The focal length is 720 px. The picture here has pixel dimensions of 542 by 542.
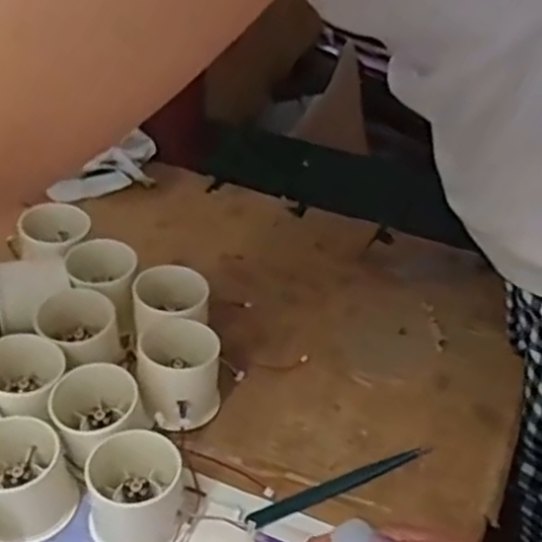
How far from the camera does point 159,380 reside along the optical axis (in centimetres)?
43.5

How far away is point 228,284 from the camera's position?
0.572 metres

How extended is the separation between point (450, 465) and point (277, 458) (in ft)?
0.355

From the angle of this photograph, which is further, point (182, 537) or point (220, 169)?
point (220, 169)

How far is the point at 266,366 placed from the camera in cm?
50.4

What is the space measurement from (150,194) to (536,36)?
0.431 metres

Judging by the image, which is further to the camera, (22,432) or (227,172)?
(227,172)

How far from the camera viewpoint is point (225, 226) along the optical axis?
642mm

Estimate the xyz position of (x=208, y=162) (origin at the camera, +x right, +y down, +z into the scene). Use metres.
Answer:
(-0.059, -0.101, 0.705)

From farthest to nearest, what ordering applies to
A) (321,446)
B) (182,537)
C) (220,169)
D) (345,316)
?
(220,169) > (345,316) > (321,446) > (182,537)

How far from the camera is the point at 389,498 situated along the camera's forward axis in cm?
41.9

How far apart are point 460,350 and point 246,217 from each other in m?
0.231

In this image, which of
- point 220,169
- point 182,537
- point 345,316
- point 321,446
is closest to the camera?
point 182,537

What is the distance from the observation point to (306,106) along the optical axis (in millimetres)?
1091

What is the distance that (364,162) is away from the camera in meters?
0.732

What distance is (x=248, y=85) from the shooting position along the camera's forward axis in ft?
3.546

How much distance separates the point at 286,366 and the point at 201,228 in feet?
0.593

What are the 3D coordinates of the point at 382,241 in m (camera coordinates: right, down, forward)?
(0.095, -0.024, 0.628)

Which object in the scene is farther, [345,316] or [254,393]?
[345,316]

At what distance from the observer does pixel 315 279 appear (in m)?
0.587

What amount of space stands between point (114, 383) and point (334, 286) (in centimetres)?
21.4

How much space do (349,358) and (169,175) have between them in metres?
0.275

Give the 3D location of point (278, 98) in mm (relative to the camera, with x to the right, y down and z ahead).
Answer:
(11, -246, 1084)
